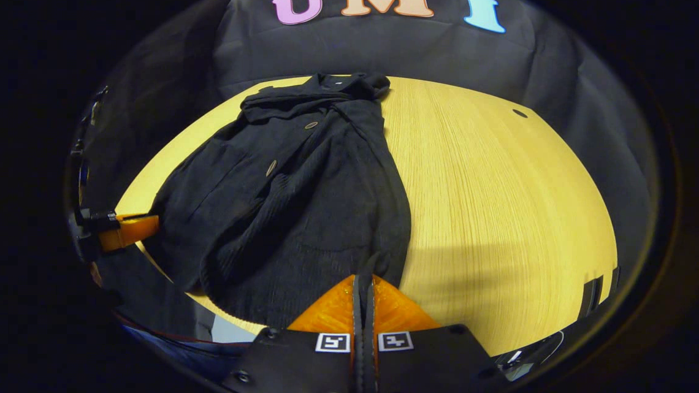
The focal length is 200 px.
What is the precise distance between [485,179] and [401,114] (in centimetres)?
20.3

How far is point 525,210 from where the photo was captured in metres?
0.170

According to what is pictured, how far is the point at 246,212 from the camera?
16.5 cm

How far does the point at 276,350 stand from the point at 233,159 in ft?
0.882

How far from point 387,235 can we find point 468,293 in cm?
8.9

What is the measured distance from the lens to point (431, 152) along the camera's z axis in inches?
9.68

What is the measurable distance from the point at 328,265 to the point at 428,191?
13.0 cm

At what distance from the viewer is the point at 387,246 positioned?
0.154 m

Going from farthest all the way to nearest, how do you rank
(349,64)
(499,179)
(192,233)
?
(349,64) > (499,179) > (192,233)

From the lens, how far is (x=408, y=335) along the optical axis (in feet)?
0.202

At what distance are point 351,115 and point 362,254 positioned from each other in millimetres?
231

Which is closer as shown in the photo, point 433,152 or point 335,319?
point 335,319

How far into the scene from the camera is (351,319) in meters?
0.084

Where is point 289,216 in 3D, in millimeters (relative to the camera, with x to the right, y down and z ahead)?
(-53, 19, 172)

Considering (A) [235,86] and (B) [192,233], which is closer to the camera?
(B) [192,233]

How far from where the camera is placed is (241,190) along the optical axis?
199 mm

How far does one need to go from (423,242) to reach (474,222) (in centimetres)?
6.0

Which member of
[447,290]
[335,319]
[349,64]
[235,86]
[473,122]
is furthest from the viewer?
[235,86]

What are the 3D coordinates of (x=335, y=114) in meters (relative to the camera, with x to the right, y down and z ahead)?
(-0.022, -0.146, 0.294)

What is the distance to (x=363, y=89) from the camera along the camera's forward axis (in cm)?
30.1

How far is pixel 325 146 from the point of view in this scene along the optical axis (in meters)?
0.226

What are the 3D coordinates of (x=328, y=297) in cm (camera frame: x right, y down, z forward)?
(-1.3, 6.7, 10.5)

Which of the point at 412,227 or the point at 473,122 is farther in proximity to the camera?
the point at 473,122
